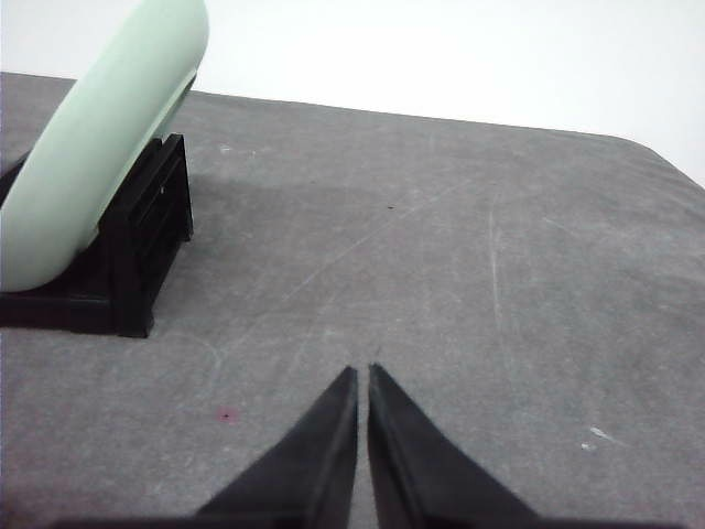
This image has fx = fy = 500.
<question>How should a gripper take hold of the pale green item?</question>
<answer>Gently, by its exposed rim.</answer>
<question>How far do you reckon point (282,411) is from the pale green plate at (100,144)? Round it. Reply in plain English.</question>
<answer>Roughly 0.15 meters in a straight line.</answer>
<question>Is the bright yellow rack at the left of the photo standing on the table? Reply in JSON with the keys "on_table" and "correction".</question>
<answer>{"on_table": true, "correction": "The rack is black, not bright yellow."}</answer>
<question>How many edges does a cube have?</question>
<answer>A cube has twelve edges.</answer>
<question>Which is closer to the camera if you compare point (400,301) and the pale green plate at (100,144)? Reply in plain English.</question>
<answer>The closer one is the pale green plate at (100,144).</answer>
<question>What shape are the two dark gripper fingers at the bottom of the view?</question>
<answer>Tapered, narrowing to points</answer>
